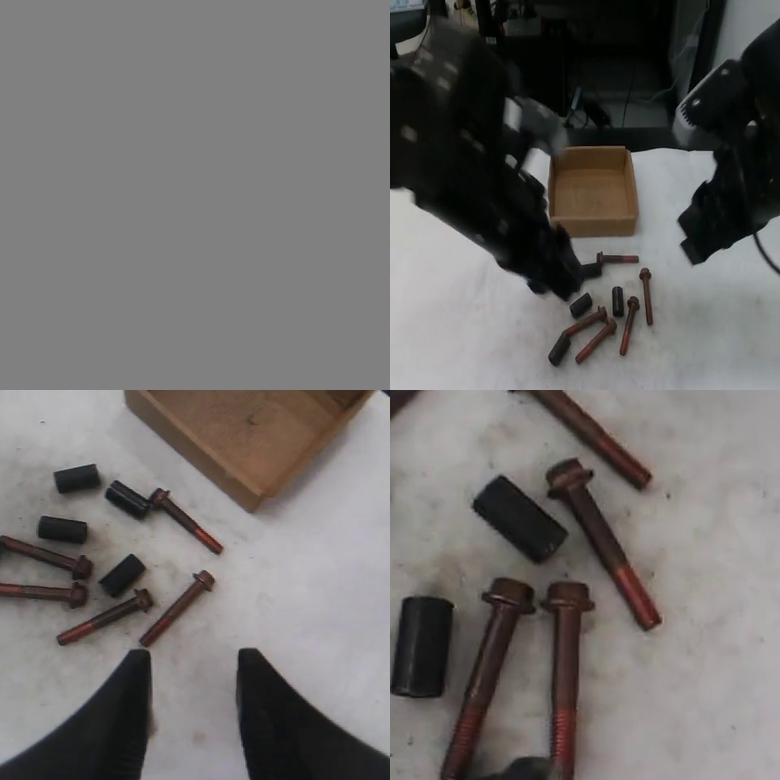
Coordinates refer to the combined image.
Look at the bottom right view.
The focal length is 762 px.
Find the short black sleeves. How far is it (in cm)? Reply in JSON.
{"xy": [423, 647], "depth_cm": 26.4}
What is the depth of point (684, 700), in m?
0.299
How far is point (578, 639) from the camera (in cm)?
28.5
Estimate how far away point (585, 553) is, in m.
0.305
